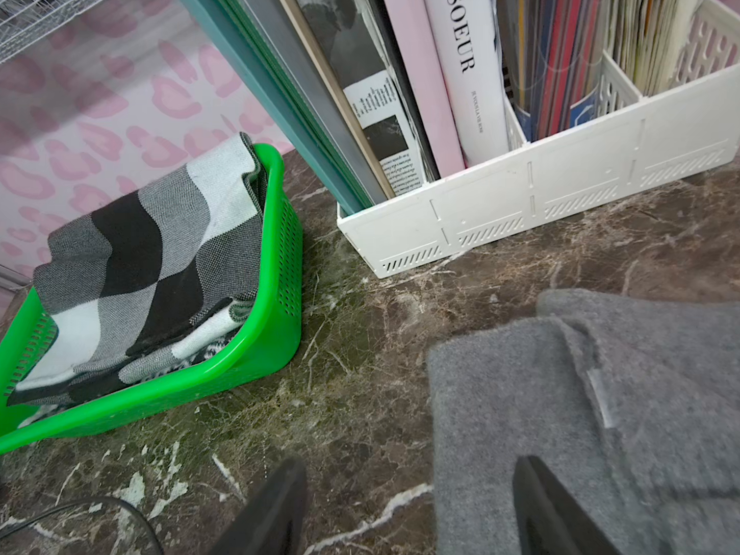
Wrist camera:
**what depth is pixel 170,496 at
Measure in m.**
0.357 m

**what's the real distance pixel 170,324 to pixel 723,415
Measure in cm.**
43.1 cm

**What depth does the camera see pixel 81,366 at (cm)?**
38.5 cm

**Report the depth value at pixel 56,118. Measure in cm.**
56.9 cm

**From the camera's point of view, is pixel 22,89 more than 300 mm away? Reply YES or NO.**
YES

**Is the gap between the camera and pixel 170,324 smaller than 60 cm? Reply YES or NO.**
YES

